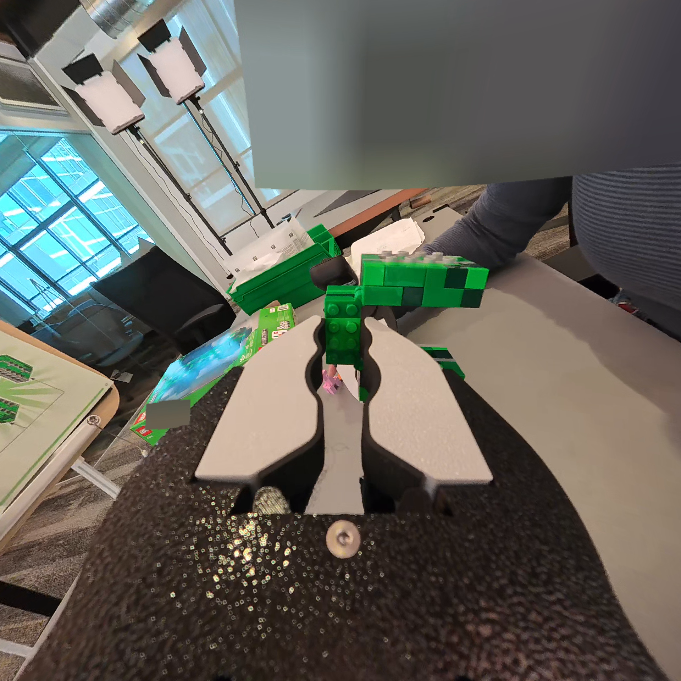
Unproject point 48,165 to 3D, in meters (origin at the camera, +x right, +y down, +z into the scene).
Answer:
(-3.899, -2.341, 3.814)

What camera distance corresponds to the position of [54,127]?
2.916m

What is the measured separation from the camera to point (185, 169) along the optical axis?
150.43 inches

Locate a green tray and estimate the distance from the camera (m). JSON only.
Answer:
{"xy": [280, 272], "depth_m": 0.715}

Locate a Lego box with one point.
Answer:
(221,372)

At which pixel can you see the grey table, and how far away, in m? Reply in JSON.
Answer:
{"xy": [552, 387], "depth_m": 0.282}

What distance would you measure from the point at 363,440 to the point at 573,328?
35.7cm

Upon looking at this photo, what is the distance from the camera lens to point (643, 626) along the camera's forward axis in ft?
0.515

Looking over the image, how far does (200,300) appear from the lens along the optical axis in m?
1.494

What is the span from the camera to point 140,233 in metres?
4.334

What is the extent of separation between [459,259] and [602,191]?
0.763 ft

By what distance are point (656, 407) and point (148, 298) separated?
1.550 m

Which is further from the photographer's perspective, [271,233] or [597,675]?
[271,233]

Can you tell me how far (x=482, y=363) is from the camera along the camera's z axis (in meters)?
0.345

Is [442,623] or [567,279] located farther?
[567,279]

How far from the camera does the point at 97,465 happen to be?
7.180 ft

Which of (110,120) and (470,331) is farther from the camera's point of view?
(110,120)

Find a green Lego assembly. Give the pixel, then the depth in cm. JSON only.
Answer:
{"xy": [424, 285], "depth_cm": 11.1}

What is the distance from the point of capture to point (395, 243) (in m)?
0.738

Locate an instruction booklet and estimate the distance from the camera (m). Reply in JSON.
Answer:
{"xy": [37, 398], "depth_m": 0.322}

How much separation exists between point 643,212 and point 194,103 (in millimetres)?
2246

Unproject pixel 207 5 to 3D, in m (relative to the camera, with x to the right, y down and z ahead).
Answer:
(-1.399, -3.515, 3.001)
